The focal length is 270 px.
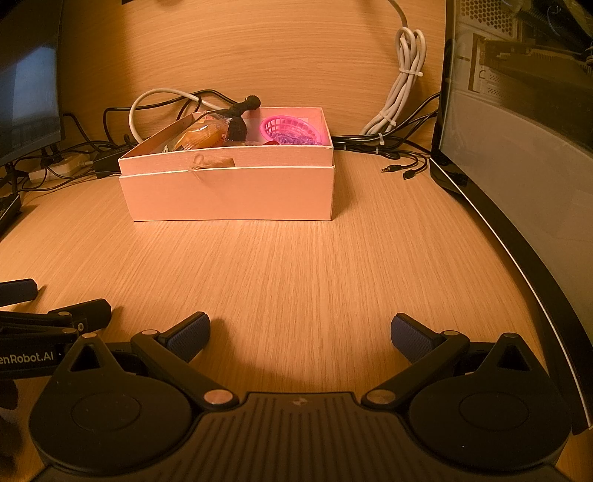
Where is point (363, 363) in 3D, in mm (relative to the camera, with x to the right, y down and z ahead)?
(31, 60, 138)

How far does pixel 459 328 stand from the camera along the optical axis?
152mm

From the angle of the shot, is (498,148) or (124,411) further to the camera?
(498,148)

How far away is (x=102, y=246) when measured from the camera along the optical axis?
0.705 feet

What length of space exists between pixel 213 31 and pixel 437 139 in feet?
1.174

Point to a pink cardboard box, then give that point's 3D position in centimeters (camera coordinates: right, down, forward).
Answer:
(229,193), at (-6.2, -4.7, 22.5)

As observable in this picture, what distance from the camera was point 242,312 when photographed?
0.542 feet

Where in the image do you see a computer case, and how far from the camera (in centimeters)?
[519, 130], 15.7 centimeters

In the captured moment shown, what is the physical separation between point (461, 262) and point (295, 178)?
15.0 centimetres

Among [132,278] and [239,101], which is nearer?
[132,278]

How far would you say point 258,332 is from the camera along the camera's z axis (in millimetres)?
154

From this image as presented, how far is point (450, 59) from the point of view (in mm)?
247

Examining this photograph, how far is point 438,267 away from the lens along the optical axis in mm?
197

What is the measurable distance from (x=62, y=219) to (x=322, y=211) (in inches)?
12.90

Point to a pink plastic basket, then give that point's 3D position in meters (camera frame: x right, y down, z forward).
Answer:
[292, 130], at (-0.014, -0.152, 0.334)

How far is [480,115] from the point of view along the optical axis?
0.211 meters

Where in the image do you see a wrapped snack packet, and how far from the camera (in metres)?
(203, 137), 0.229 metres

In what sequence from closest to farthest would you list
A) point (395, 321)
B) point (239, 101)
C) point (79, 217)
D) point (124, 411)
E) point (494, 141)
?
point (124, 411) < point (395, 321) < point (494, 141) < point (79, 217) < point (239, 101)

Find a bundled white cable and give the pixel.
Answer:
(404, 82)

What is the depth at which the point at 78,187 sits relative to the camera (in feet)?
1.105

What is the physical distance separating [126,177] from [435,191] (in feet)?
1.079

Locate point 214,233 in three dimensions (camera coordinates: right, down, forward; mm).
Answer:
(-76, -14, 229)
